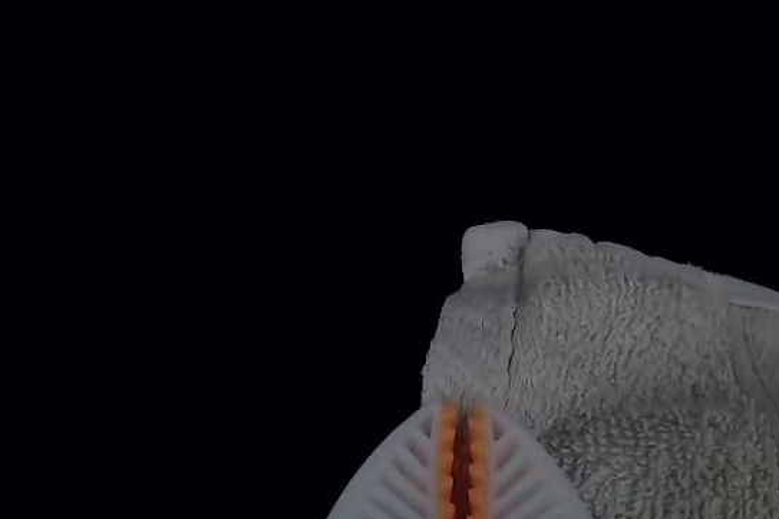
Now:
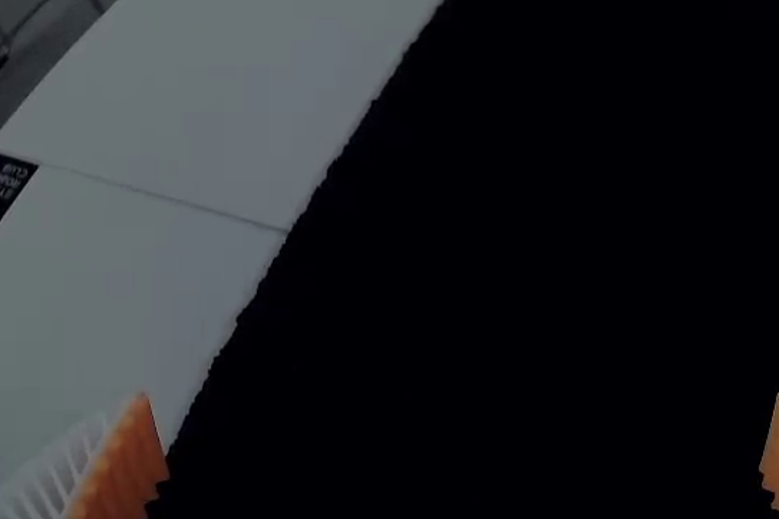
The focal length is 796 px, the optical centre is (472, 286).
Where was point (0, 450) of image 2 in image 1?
out of view
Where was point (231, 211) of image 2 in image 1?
out of view
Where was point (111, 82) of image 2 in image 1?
out of view
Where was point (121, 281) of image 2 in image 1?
out of view
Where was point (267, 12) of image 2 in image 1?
out of view
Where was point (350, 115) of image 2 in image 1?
out of view
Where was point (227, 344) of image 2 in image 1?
out of view
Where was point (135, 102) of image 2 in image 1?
out of view
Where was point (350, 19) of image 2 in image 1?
out of view
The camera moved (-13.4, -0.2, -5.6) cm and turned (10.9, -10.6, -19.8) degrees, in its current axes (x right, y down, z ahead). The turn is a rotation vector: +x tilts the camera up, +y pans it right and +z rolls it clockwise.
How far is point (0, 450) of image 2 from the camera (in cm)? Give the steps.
In image 1: out of view, so can't triangulate
Depth: about 25.1 cm
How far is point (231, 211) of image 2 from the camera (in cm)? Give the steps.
In image 1: out of view, so can't triangulate
Depth: about 32.0 cm
